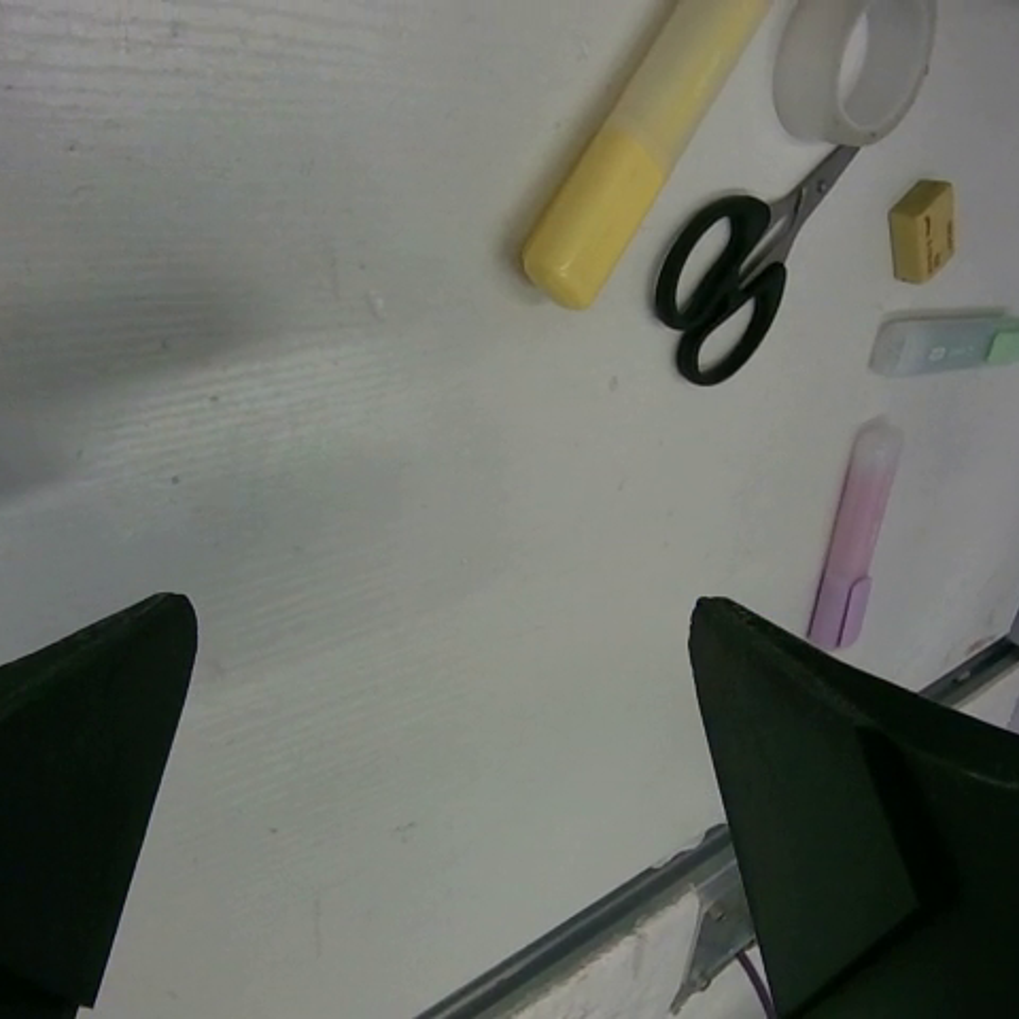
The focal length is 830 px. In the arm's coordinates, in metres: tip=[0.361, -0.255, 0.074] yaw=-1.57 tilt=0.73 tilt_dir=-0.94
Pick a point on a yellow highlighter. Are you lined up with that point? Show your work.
Yellow highlighter: pixel (582, 234)
Spot straight below the gripper: (273, 478)
Error right in the image ≈ 0.081 m
Error up in the image ≈ 0.051 m
Image right, in the arm's axes = (cos(yaw), sin(yaw)) = (cos(-1.57), sin(-1.57)) = (0.001, -1.000)
Image up, in the arm's axes = (-sin(yaw), cos(yaw)) = (1.000, 0.001)
Move = error right × image right + error up × image up = 0.081 × (0.001, -1.000) + 0.051 × (1.000, 0.001) = (0.051, -0.081) m
Target = tip + move = (0.361, -0.255) + (0.051, -0.081) = (0.412, -0.336) m
Distance to move = √(0.051² + (-0.081)²) = 0.096 m
Lined up (within 0.02 m)? 0.096 ≥ 0.02, so no
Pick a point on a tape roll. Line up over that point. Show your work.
Tape roll: pixel (822, 107)
Spot straight below the gripper: (273, 478)
Error right in the image ≈ 0.176 m
Error up in the image ≈ 0.079 m
Image right, in the arm's axes = (cos(yaw), sin(yaw)) = (cos(-1.57), sin(-1.57)) = (0.001, -1.000)
Image up, in the arm's axes = (-sin(yaw), cos(yaw)) = (1.000, 0.001)
Move = error right × image right + error up × image up = 0.176 × (0.001, -1.000) + 0.079 × (1.000, 0.001) = (0.079, -0.176) m
Target = tip + move = (0.361, -0.255) + (0.079, -0.176) = (0.440, -0.431) m
Distance to move = √(0.079² + (-0.176)²) = 0.193 m
Lined up before moving (within 0.02 m)? 0.193 ≥ 0.02, so no
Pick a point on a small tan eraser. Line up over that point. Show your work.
Small tan eraser: pixel (922, 217)
Spot straight below the gripper: (273, 478)
Error right in the image ≈ 0.252 m
Error up in the image ≈ 0.042 m
Image right, in the arm's axes = (cos(yaw), sin(yaw)) = (cos(-1.57), sin(-1.57)) = (0.001, -1.000)
Image up, in the arm's axes = (-sin(yaw), cos(yaw)) = (1.000, 0.001)
Move = error right × image right + error up × image up = 0.252 × (0.001, -1.000) + 0.042 × (1.000, 0.001) = (0.042, -0.252) m
Target = tip + move = (0.361, -0.255) + (0.042, -0.252) = (0.403, -0.507) m
Distance to move = √(0.042² + (-0.252)²) = 0.255 m
Lined up before moving (within 0.02 m)? 0.255 ≥ 0.02, so no
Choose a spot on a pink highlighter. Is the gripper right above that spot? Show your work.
Pink highlighter: pixel (845, 584)
Spot straight below the gripper: (273, 478)
Error right in the image ≈ 0.269 m
Error up in the image ≈ -0.125 m
Image right, in the arm's axes = (cos(yaw), sin(yaw)) = (cos(-1.57), sin(-1.57)) = (0.001, -1.000)
Image up, in the arm's axes = (-sin(yaw), cos(yaw)) = (1.000, 0.001)
Move = error right × image right + error up × image up = 0.269 × (0.001, -1.000) + (-0.125) × (1.000, 0.001) = (-0.125, -0.269) m
Target = tip + move = (0.361, -0.255) + (-0.125, -0.269) = (0.236, -0.524) m
Distance to move = √((-0.125)² + (-0.269)²) = 0.297 m
Lined up (within 0.02 m)? 0.297 ≥ 0.02, so no
